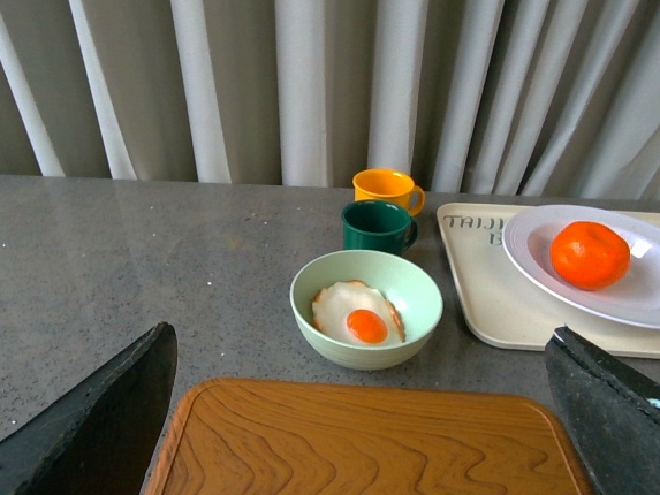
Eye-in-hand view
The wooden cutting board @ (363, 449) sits 32.5 centimetres from the camera.
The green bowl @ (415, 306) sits 42.9 centimetres from the camera.
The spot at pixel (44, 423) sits 6.7 centimetres from the camera.
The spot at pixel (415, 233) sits 53.7 centimetres from the camera.
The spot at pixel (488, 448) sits 32.9 centimetres from the camera.
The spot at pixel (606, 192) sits 69.1 centimetres from the camera.
